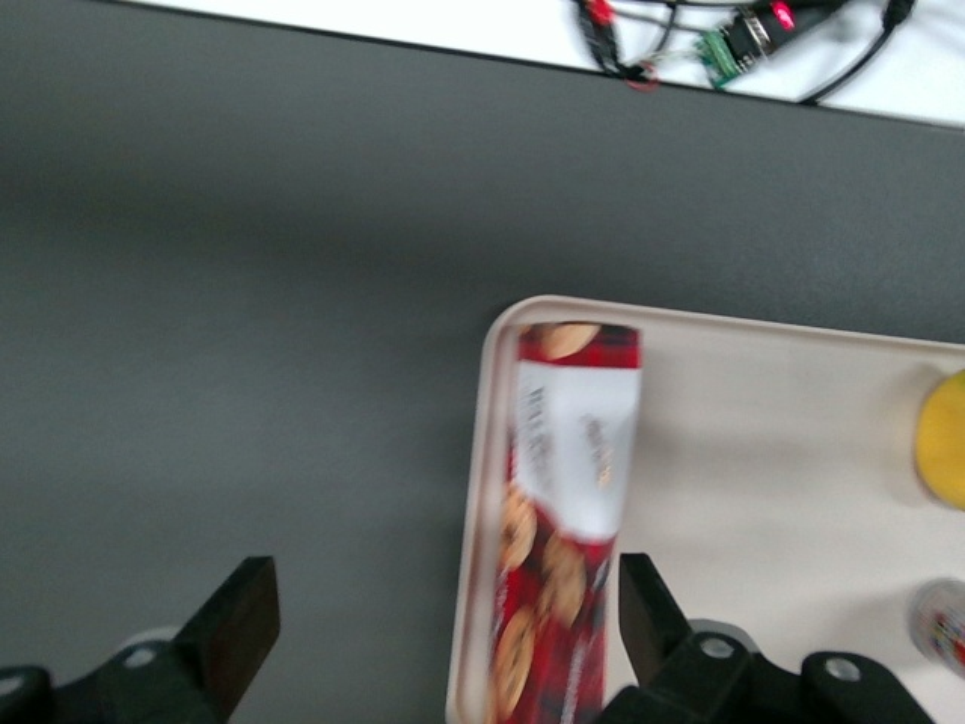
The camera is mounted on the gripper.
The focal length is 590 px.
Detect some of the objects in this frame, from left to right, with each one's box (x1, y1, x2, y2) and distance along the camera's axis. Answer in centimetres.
- white plastic tray: [446, 297, 965, 724]; 34.3 cm
- red cookie package: [486, 323, 642, 724]; 25.3 cm
- green circuit board: [695, 29, 742, 89]; 33.2 cm

